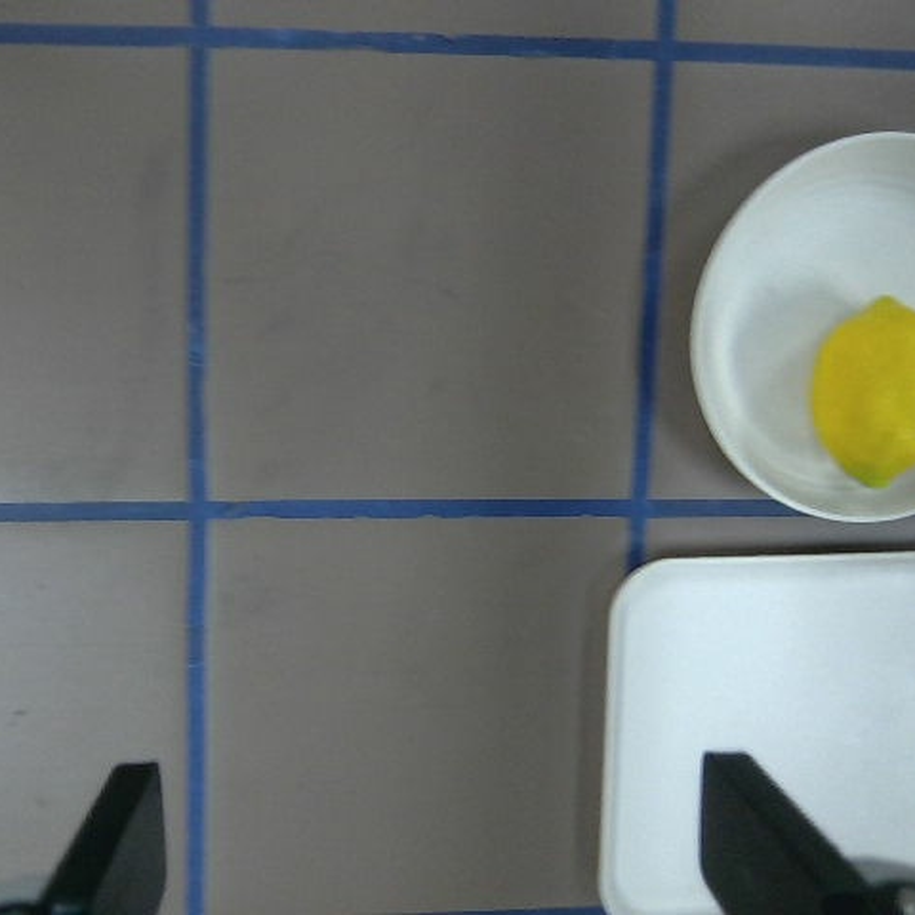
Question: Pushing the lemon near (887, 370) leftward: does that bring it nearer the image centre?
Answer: yes

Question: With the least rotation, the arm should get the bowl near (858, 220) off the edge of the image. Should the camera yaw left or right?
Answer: left

